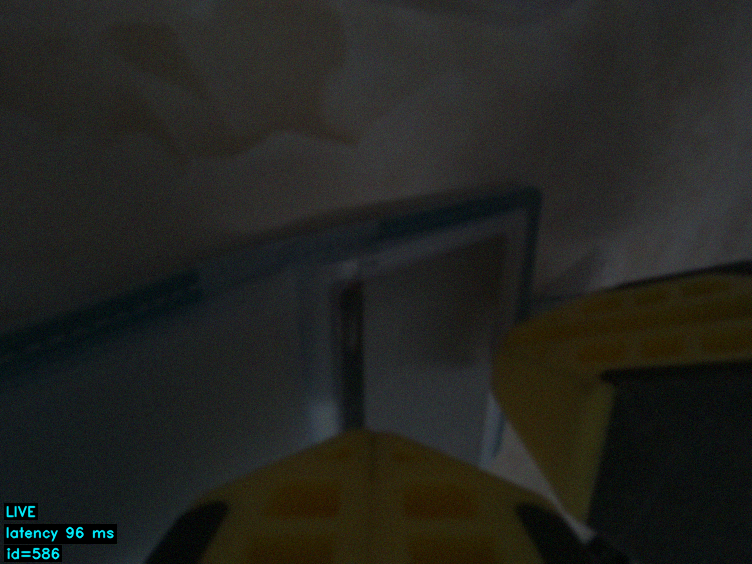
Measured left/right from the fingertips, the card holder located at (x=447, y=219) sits 19 millimetres to the right.
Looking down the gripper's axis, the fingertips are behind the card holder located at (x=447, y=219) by 42 millimetres.
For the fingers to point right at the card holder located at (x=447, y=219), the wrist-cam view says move up.
